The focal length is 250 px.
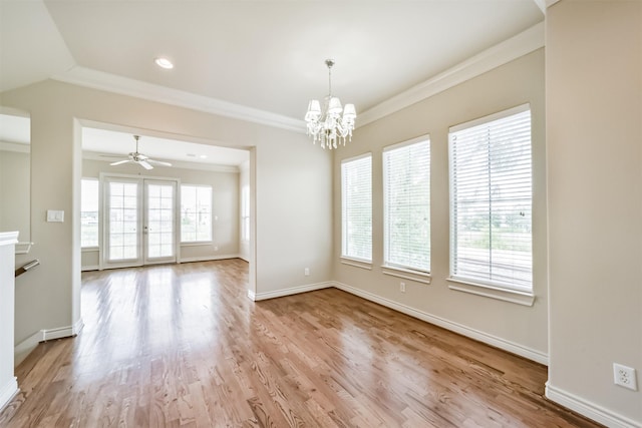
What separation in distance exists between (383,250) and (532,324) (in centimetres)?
183

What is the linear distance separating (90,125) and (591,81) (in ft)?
15.4

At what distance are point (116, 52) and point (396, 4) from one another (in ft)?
8.62

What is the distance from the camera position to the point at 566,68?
173cm

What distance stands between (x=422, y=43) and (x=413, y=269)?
2.52 metres

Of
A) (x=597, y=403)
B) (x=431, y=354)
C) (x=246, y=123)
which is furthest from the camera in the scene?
(x=246, y=123)

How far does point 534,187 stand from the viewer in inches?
88.3

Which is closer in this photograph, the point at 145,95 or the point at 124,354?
the point at 124,354

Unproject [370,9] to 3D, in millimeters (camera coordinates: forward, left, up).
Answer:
(1988, -389, 1605)

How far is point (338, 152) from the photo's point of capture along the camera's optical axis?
183 inches

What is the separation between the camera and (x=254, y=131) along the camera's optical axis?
3.93 metres

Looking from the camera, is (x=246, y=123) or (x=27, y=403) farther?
(x=246, y=123)

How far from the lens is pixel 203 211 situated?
7.58 meters

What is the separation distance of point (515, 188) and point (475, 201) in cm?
37

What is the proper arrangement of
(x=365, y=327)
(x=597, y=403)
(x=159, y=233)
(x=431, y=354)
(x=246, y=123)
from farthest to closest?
(x=159, y=233)
(x=246, y=123)
(x=365, y=327)
(x=431, y=354)
(x=597, y=403)

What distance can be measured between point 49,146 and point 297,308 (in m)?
3.41

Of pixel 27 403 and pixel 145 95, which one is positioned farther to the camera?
pixel 145 95

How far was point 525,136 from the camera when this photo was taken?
2326 millimetres

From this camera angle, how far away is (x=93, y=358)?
7.69 feet

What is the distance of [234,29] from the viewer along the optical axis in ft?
7.21

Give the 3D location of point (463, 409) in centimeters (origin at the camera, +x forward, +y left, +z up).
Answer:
(171, -96, -132)

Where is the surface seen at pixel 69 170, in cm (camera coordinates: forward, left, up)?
(276, 273, 47)

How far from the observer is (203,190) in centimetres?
757
